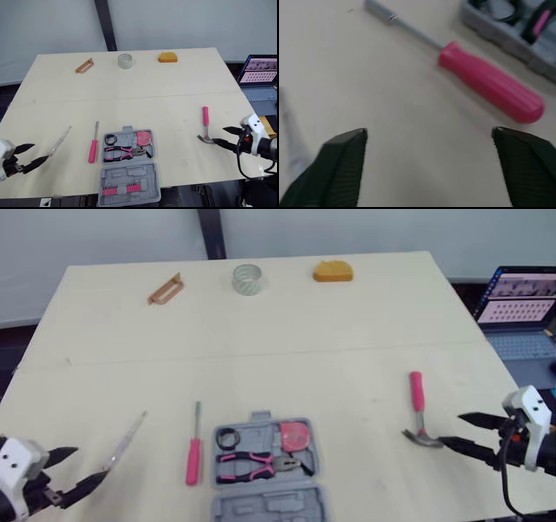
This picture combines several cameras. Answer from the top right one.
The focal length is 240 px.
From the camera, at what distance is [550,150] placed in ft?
0.232

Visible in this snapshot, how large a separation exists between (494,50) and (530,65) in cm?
3.6

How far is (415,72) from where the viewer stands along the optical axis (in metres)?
0.211

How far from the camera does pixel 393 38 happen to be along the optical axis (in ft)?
0.747

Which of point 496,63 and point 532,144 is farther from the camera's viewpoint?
point 496,63

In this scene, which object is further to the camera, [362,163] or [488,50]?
[488,50]

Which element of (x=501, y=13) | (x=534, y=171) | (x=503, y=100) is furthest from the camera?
(x=501, y=13)

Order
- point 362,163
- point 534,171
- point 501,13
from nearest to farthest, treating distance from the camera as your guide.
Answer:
point 534,171 → point 362,163 → point 501,13

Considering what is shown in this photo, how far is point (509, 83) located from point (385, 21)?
13.3 centimetres

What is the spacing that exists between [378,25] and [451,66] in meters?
0.089

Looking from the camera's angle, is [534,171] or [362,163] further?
[362,163]

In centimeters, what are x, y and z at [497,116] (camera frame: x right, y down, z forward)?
(6.4, 1.0, 19.0)

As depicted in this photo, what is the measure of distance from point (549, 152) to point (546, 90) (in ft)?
0.500

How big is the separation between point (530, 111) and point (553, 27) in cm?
9.8

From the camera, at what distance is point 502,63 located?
0.700ft

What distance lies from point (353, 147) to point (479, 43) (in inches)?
7.00

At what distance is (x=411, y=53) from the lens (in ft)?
0.722

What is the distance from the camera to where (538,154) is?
68mm

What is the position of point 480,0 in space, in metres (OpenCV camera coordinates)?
(0.057, -0.093, 0.217)

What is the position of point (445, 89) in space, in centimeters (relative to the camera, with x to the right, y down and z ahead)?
(2.3, -1.2, 20.3)

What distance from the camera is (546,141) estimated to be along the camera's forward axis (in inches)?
2.99

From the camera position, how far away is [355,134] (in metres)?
0.088

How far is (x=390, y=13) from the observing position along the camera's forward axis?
8.93 inches
